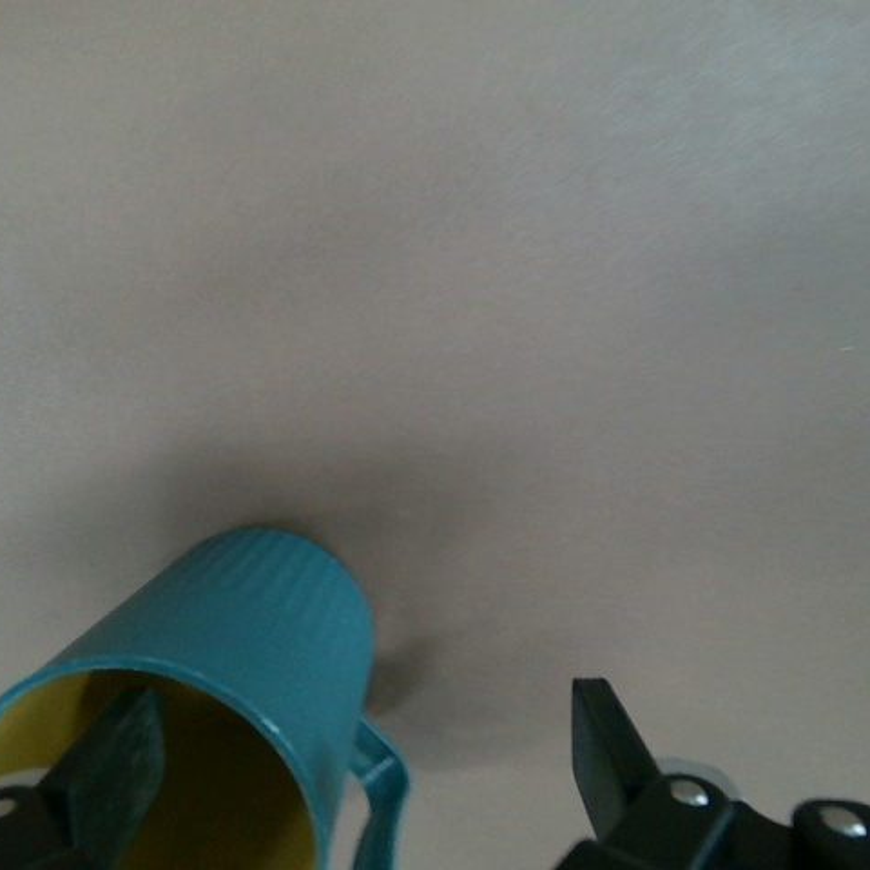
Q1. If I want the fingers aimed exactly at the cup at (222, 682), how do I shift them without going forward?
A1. left 0.028 meters, then up 0.014 meters

